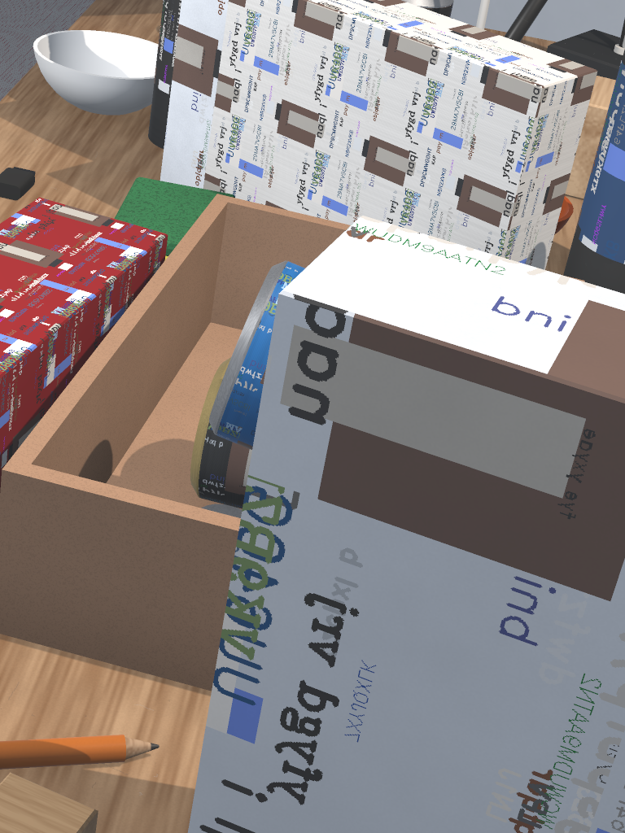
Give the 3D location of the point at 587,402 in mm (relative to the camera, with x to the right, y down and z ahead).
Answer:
(64, -3, 349)

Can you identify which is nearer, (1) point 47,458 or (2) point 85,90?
(1) point 47,458

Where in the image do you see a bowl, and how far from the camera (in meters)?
(102,62), 1.143 meters

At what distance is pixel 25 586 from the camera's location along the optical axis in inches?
22.38

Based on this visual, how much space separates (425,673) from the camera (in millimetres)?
400

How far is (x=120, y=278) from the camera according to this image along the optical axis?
70.8cm

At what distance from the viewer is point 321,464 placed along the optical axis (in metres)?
0.383

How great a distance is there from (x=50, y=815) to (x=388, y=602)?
14.3 centimetres

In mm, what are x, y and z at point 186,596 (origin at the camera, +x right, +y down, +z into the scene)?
(-46, 67, 555)

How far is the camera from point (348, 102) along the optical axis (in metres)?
0.834

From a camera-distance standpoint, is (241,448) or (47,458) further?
(241,448)

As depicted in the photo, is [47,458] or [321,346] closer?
[321,346]

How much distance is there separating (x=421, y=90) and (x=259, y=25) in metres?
0.113

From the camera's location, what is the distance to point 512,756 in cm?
40.1

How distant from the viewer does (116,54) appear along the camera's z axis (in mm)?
1144

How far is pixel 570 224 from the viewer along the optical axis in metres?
1.059

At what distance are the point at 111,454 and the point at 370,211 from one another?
25.2cm
